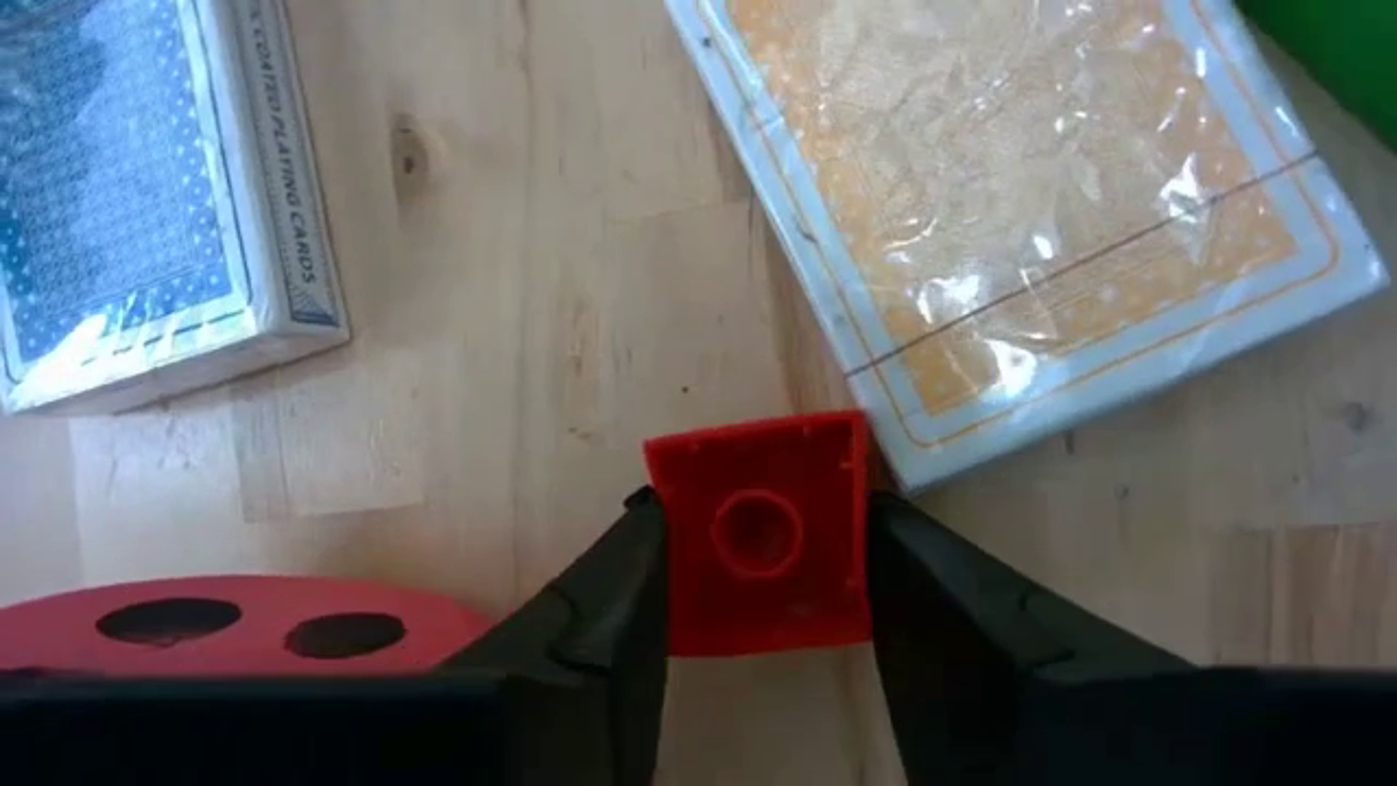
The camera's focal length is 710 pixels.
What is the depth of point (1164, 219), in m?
0.087
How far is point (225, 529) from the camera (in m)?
0.138
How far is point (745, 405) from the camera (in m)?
0.117
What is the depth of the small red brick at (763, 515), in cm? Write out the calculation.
Actual span: about 3.2 cm
Edges: (755, 423), (775, 651)
Apparent span = sqrt((775 - 755)^2 + (651 - 423)^2) = 229 px
Distance from the camera = focal length * actual span / apparent span = 710 * 3.2 / 229 = 9.9 cm
